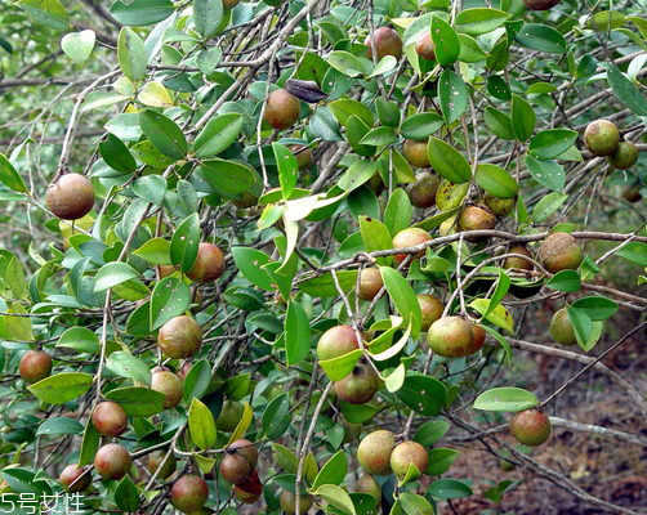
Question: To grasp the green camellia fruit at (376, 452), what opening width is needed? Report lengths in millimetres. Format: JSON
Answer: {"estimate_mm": 33}

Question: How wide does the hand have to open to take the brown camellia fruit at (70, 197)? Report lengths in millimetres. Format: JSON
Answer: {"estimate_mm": 35}

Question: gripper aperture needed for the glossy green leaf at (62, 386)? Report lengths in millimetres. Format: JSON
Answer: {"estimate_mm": 22}

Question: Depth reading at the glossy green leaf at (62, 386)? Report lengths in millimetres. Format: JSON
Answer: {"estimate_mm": 694}

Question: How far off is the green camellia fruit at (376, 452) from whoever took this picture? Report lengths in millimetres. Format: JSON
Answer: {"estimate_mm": 686}

